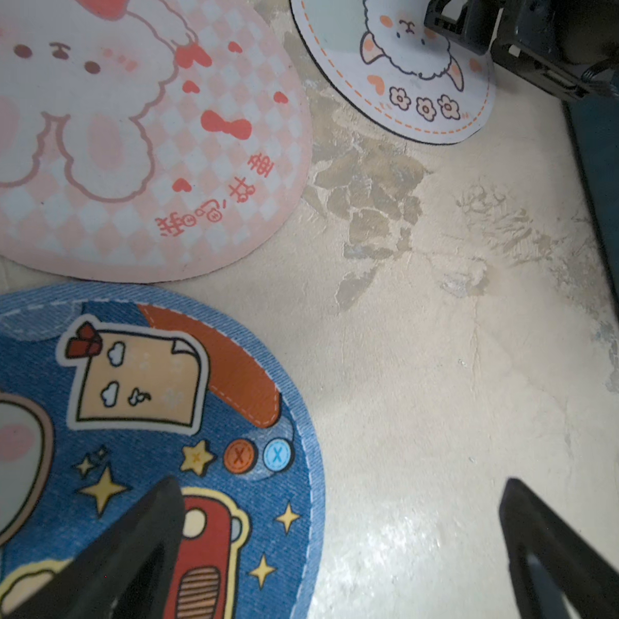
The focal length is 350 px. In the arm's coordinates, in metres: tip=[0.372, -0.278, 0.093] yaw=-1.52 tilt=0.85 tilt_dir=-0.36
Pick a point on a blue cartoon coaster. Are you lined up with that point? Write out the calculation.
Blue cartoon coaster: pixel (65, 394)
Going straight down, the gripper lands at: (286, 464)
Error right in the picture ≈ -0.086 m
Error up in the picture ≈ 0.027 m
Picture right, in the arm's axes = (cos(yaw), sin(yaw)) = (cos(-1.52), sin(-1.52)) = (0.051, -0.999)
Picture up, in the arm's axes = (-sin(yaw), cos(yaw)) = (0.999, 0.051)
Move = error right * picture right + error up * picture up = -0.086 * (0.051, -0.999) + 0.027 * (0.999, 0.051) = (0.023, 0.087) m
Target = tip + move = (0.372, -0.278) + (0.023, 0.087) = (0.395, -0.191) m
Length of the move = sqrt(0.023^2 + 0.087^2) = 0.090 m
Lined up (within 0.02 m)? 0.090 >= 0.02, so no
